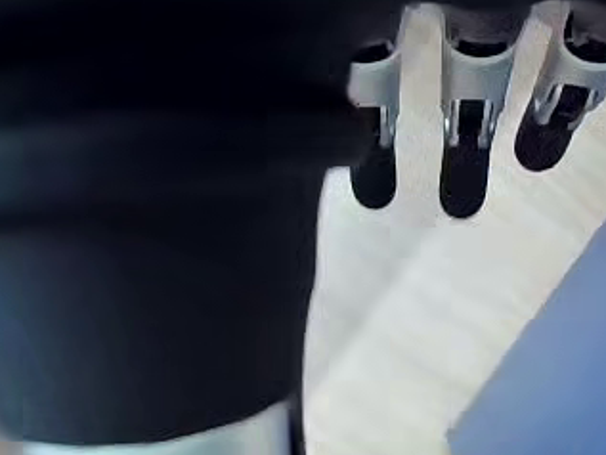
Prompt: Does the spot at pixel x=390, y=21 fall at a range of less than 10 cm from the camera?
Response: yes

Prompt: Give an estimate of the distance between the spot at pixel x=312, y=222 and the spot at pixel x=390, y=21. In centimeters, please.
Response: 2.5 cm

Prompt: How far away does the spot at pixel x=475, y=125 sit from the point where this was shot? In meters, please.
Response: 0.178 m

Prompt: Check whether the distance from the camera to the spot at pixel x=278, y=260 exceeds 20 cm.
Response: no

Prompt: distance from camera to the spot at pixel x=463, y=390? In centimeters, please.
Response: 43.0 cm

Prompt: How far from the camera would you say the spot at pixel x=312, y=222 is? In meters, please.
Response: 0.068 m

